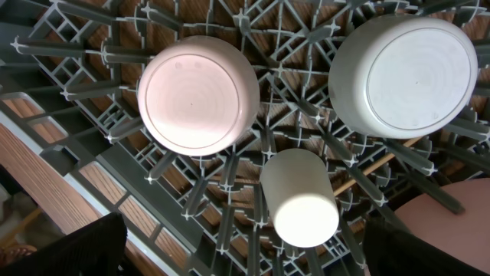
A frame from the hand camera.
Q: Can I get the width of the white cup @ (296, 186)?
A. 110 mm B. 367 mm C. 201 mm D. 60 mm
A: D
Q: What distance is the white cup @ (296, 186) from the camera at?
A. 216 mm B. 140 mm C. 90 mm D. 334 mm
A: A
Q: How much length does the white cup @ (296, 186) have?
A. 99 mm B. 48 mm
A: A
